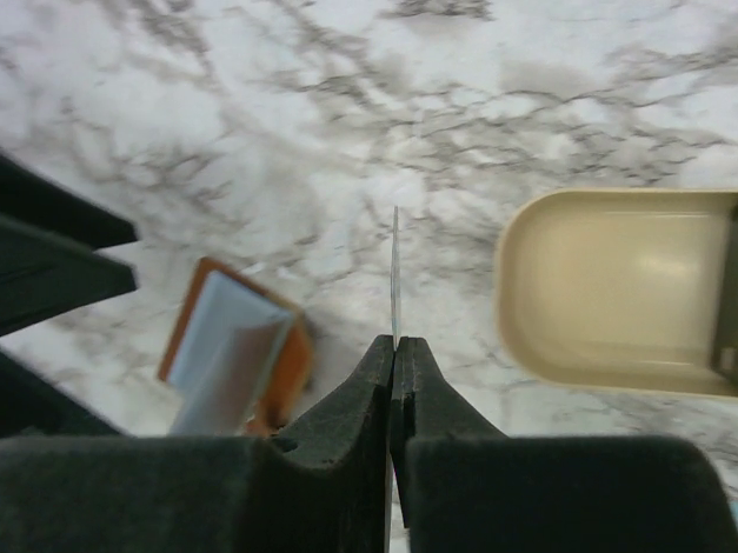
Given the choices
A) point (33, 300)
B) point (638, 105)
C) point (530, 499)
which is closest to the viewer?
point (530, 499)

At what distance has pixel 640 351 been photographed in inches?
10.61

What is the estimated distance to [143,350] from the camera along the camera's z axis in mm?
412

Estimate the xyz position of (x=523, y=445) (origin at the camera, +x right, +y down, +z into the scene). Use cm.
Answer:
(1.0, 1.1, 3.3)

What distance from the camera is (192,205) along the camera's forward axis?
0.389m

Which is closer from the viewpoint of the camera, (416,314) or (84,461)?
(84,461)

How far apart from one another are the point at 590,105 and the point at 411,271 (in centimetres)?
14.4

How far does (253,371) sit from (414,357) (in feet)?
0.756

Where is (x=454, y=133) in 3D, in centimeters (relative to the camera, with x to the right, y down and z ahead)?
(5.4, -8.8, 31.2)

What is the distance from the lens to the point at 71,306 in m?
0.257

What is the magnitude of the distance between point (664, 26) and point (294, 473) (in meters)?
0.318

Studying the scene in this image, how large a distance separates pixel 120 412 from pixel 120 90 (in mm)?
251

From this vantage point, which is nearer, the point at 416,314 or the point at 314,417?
the point at 314,417

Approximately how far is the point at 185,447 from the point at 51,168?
19.08 inches

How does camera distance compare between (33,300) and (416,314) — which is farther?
(416,314)

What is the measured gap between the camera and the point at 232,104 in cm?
37.3

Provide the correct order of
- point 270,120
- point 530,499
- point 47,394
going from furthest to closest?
point 47,394
point 270,120
point 530,499

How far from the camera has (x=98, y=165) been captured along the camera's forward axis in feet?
1.387

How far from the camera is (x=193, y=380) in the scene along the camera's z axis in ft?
1.285

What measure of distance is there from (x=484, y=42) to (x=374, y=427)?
0.927 ft

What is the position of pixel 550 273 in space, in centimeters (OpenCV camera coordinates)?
(10.6, -0.2, 29.0)

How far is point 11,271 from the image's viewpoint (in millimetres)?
241

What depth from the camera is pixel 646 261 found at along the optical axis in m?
0.268
